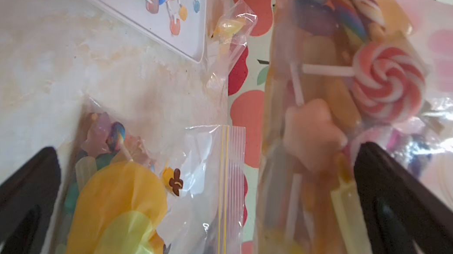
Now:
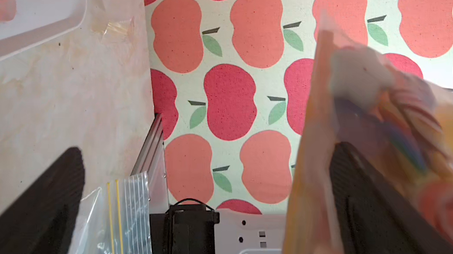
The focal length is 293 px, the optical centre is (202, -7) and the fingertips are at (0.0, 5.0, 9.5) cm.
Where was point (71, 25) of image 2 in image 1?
[194, 60]
